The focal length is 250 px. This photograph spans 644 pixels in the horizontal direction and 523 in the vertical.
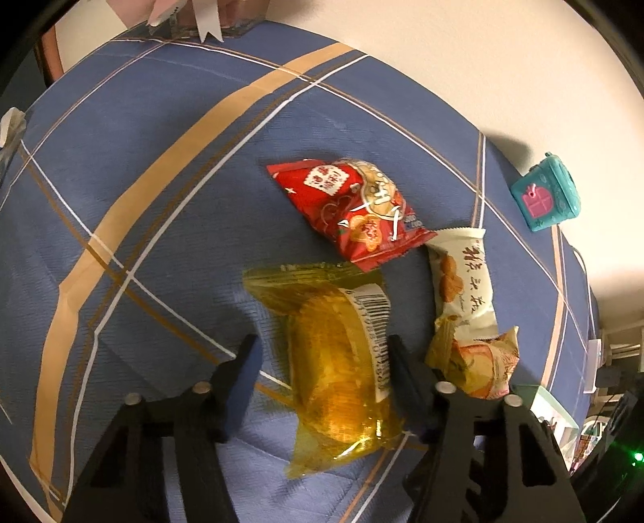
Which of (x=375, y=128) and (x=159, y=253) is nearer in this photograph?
(x=159, y=253)

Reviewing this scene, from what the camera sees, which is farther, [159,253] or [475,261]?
[475,261]

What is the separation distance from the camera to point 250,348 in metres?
0.096

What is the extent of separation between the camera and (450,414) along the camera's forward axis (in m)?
0.059

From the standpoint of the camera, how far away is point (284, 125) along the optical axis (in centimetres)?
16.2

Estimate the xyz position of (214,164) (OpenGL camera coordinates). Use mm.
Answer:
(-70, 74, -141)

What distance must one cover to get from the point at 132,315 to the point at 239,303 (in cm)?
6.5

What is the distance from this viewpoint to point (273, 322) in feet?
0.426

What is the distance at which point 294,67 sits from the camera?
0.611 ft

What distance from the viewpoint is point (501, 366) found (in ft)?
0.378

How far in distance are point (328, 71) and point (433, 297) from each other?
0.248 meters

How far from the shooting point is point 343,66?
20.7 cm

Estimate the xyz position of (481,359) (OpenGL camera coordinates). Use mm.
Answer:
(93, -47, -115)

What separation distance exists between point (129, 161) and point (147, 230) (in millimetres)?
64

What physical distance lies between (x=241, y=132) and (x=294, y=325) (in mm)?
140

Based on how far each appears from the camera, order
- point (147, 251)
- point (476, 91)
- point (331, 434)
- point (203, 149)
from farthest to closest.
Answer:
point (476, 91), point (203, 149), point (147, 251), point (331, 434)

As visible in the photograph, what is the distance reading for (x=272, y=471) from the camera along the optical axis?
108mm
